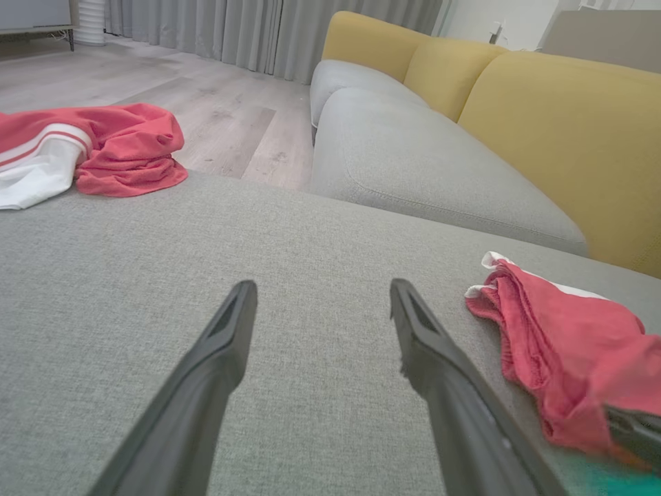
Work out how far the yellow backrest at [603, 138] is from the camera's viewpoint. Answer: about 2.6 feet
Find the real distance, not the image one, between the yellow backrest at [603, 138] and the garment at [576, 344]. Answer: about 2.7 feet
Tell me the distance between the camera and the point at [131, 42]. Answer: about 10.2 feet
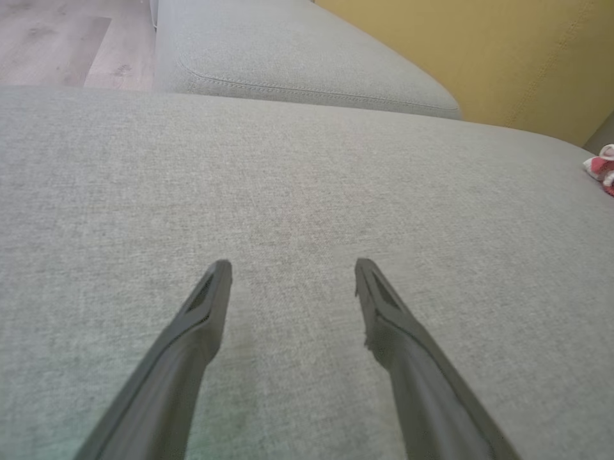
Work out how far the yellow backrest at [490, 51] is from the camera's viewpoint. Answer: about 2.1 feet
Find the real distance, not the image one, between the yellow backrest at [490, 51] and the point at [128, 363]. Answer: about 2.6 feet
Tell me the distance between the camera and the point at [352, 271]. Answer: about 0.5 feet
